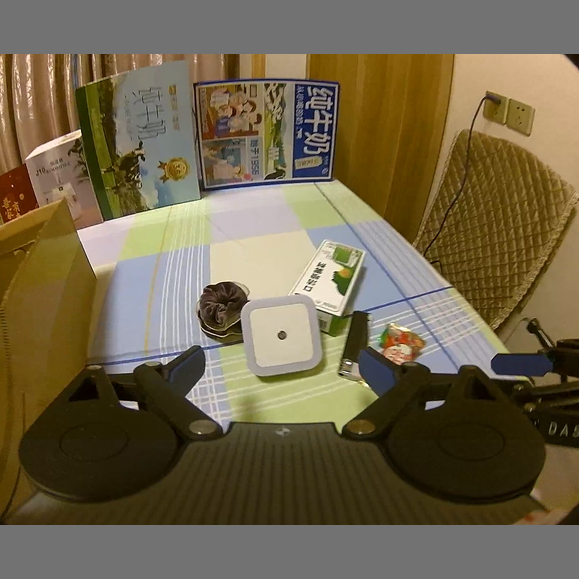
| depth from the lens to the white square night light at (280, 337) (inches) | 8.7 |
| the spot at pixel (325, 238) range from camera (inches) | 15.5 |
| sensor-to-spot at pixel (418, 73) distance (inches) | 20.3 |
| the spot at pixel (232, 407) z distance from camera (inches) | 8.2 |
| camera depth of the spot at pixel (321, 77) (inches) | 19.0 |
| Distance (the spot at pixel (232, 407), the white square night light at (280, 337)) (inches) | 2.9 |
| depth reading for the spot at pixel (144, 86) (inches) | 12.0 |
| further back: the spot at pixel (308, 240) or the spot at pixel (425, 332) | spot at pixel (308, 240) |
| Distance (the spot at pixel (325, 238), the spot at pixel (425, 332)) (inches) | 7.8 |
